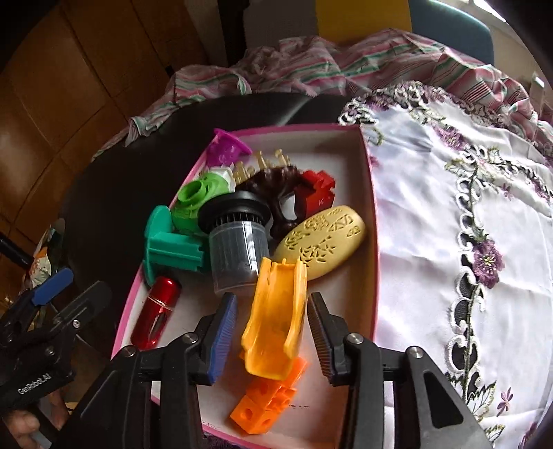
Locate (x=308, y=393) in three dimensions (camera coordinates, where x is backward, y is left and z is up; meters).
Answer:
(-0.113, -0.025, -0.101)

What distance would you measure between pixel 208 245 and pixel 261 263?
0.054m

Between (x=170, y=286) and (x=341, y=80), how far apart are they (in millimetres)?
582

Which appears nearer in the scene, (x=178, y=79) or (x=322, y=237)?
(x=322, y=237)

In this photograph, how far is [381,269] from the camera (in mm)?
151

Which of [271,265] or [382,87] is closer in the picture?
[271,265]

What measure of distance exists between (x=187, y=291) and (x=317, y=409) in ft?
0.469

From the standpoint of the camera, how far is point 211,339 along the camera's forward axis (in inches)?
2.98

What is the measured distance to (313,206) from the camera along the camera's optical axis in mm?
162

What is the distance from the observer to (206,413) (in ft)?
0.377

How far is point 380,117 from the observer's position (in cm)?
25.5

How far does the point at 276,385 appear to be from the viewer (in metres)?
0.101

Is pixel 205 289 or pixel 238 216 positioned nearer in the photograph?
pixel 238 216

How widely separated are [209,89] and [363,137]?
561 millimetres

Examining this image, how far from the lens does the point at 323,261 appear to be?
0.453ft

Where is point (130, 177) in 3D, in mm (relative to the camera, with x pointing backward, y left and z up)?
(-358, 294, 135)

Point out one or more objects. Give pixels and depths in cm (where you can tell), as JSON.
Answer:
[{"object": "grey cylinder", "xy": [238, 254], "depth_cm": 13.5}, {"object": "green spool", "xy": [169, 244], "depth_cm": 15.7}, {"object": "orange perforated cube", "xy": [268, 402], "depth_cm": 9.5}, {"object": "pink-rimmed white box", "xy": [372, 223], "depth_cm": 13.9}, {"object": "red tube", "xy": [156, 313], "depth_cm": 14.8}, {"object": "white embroidered cloth", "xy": [467, 213]}]

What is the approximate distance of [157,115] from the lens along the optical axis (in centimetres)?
48.3
